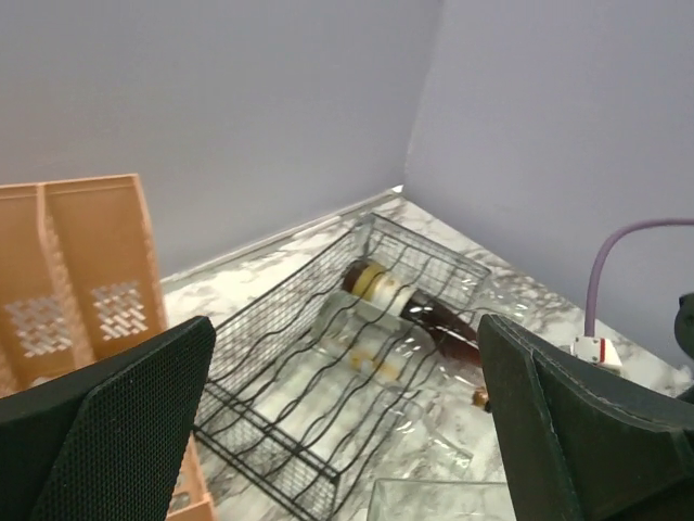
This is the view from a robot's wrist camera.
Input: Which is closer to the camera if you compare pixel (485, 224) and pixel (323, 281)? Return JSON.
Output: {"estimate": "pixel (323, 281)"}
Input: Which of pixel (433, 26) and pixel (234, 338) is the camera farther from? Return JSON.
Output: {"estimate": "pixel (433, 26)"}
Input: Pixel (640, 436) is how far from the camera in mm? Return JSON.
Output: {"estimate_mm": 63}
